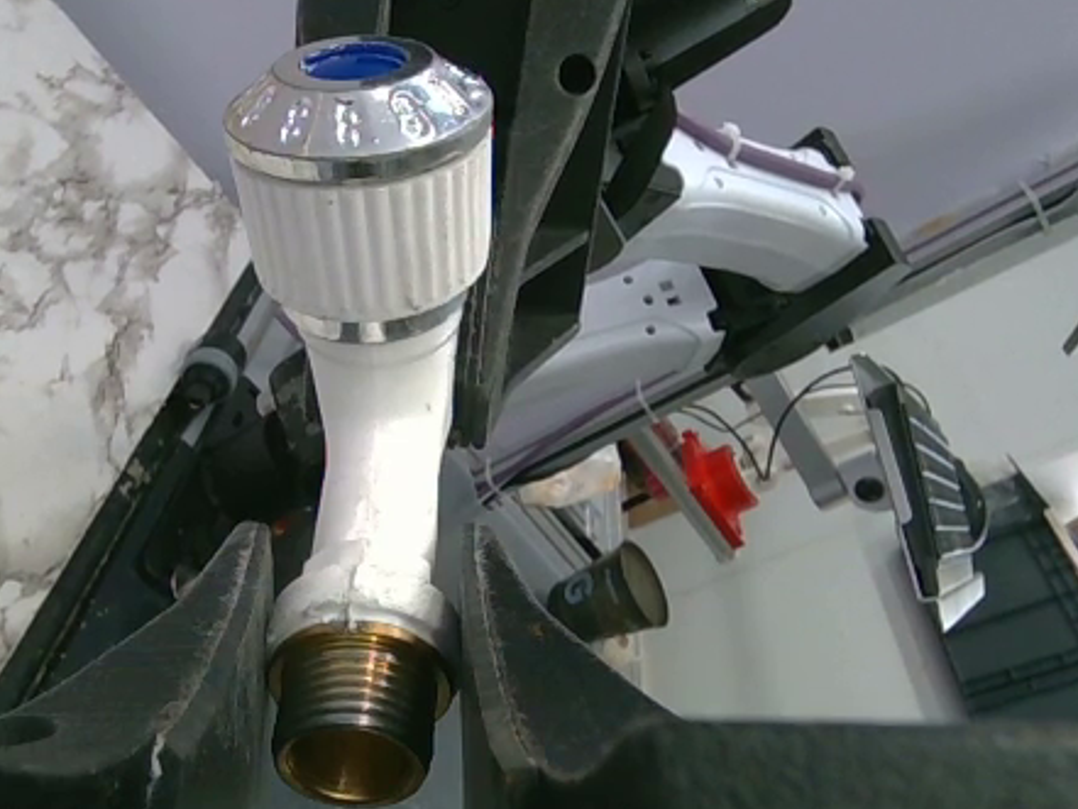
[request] distance from camera to the ribbed round knob seen at 363,138, in cm?
[reply] 12.2
[request] How wide must the gripper open to fit around the ribbed round knob seen at 363,138, in cm?
[reply] 3.5
